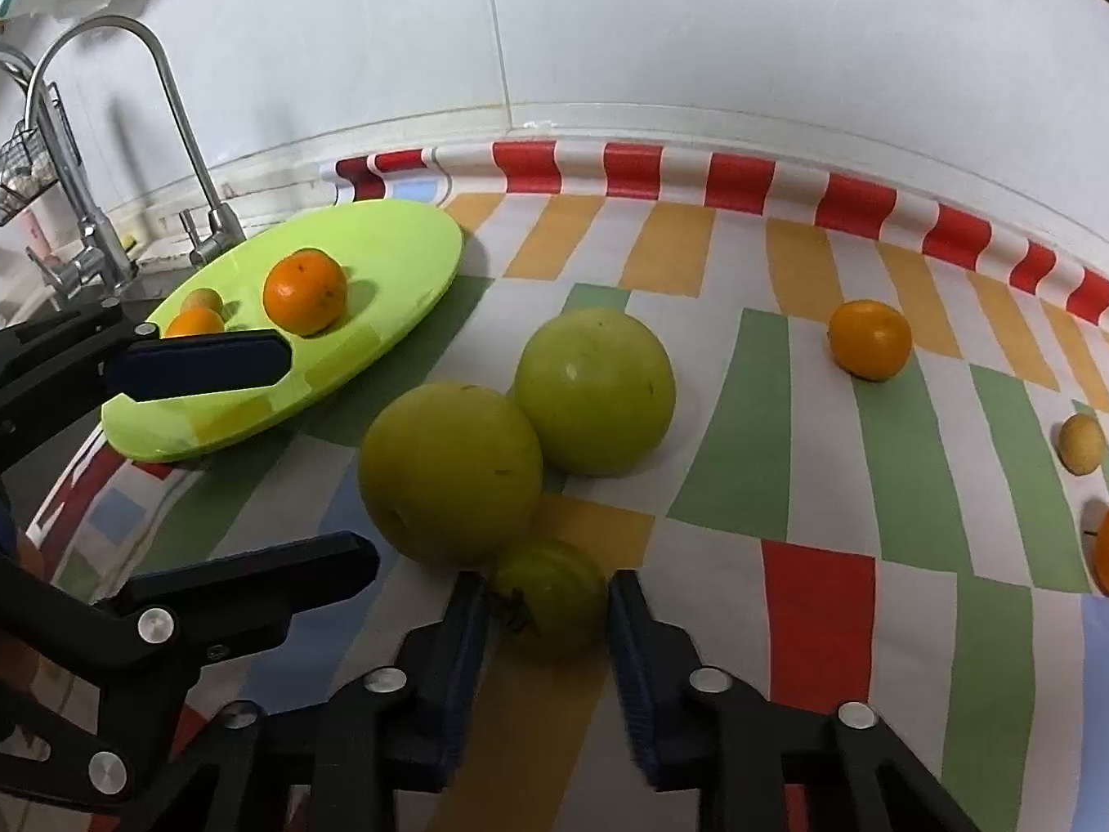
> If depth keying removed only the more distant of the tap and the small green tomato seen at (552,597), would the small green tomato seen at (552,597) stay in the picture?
Yes
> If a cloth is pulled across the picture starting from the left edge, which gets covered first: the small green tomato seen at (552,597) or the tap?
The tap
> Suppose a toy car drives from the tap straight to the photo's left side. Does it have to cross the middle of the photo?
No
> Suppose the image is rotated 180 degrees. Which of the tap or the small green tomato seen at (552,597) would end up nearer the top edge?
The small green tomato
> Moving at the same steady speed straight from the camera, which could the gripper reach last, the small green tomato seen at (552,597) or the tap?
The tap
